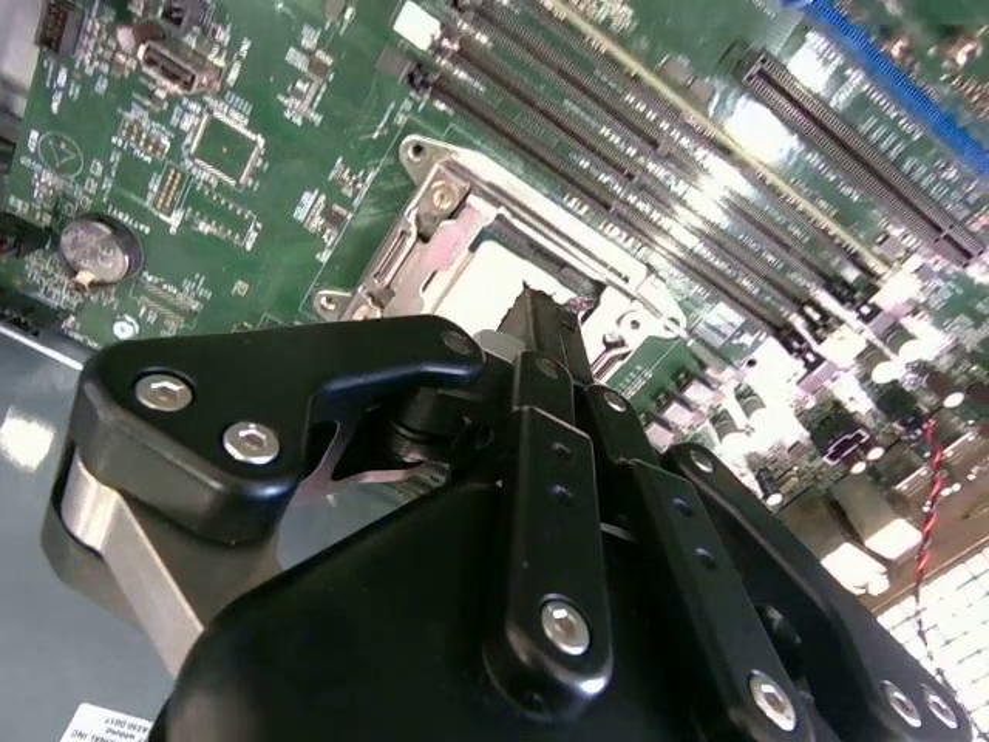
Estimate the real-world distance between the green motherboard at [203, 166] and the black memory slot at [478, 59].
About 0.084 m, straight-line.

